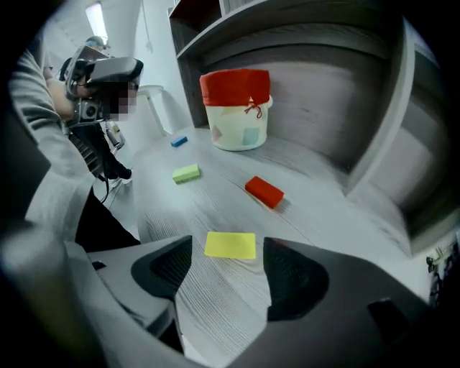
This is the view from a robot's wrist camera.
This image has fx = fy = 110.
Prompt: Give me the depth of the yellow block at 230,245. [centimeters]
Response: 11.8

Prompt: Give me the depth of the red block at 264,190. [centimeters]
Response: 17.2

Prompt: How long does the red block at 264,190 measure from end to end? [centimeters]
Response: 6.1

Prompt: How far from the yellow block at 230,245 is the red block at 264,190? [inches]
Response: 3.9

